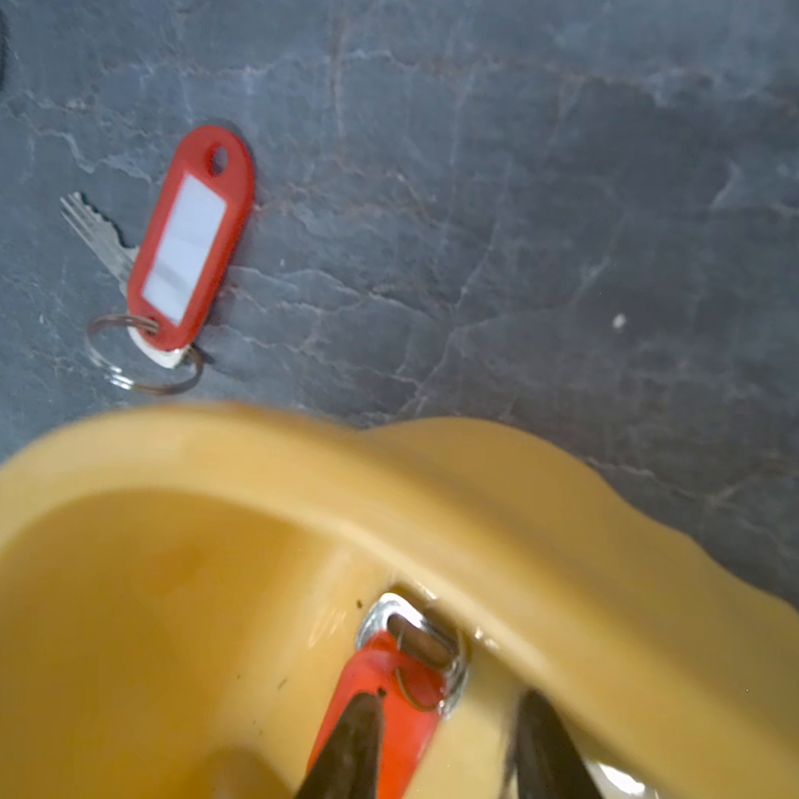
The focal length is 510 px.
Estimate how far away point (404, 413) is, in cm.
10.4
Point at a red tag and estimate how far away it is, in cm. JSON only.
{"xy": [378, 670], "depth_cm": 10.2}
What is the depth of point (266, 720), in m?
0.127
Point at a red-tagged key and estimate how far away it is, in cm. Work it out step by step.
Pixel: (201, 213)
Endpoints: (152, 343), (231, 132)
Size in the image = sqrt((231 - 152)^2 + (343 - 132)^2) = 225 px
Real size ≈ 4.9 cm
Depth = focal length * real size / size in the image = 510 * 4.9 / 225 = 11.1 cm
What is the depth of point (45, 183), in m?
0.133
